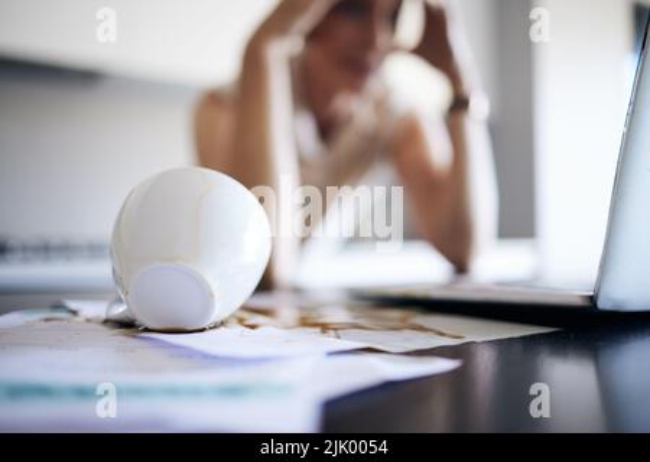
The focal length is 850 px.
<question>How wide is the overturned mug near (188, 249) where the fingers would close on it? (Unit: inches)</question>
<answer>Something like 3.6 inches.</answer>
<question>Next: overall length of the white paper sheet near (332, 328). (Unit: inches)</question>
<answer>Around 11.1 inches, longest side.</answer>
